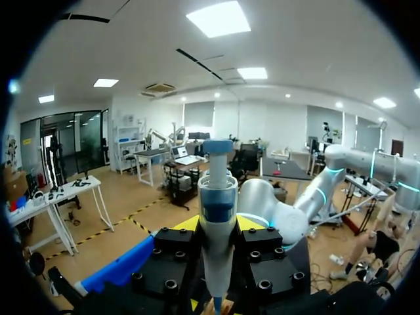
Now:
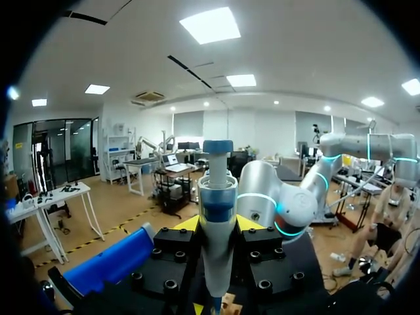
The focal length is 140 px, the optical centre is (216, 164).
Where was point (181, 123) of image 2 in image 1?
[192, 112]
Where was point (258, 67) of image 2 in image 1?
[269, 62]
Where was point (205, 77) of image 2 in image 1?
[216, 69]
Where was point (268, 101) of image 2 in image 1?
[279, 94]
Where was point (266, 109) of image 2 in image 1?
[278, 102]
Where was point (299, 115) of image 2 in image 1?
[311, 109]
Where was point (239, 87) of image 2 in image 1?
[250, 79]
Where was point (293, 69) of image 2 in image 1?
[304, 64]
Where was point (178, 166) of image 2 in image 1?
[188, 158]
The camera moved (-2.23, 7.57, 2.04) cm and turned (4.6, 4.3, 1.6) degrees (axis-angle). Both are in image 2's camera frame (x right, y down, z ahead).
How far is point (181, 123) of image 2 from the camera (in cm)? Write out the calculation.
In image 1: (192, 112)
Lens distortion: small
Corrected for the turn = (192, 112) rotated by (-4.6, -4.3, -1.6) degrees = (181, 125)
Shift in y = 125 − 123 = 2 px, too small to triangulate
Estimated depth ≈ 594.5 cm
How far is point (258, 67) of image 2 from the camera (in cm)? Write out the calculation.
In image 1: (269, 62)
Lens distortion: too large to triangulate
Estimated depth ≈ 203.9 cm
